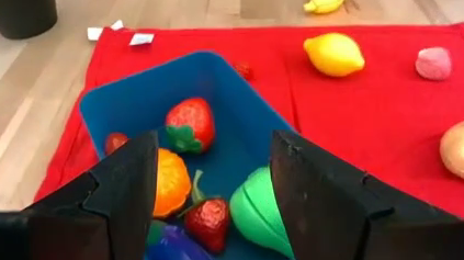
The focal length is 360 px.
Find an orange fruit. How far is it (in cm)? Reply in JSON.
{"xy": [173, 184], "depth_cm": 25.5}
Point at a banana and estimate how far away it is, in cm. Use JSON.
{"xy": [325, 3], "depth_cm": 46.1}
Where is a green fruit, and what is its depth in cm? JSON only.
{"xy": [257, 217], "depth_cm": 22.5}
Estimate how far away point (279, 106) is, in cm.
34.7
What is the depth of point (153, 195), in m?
0.09
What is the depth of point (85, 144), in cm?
33.2
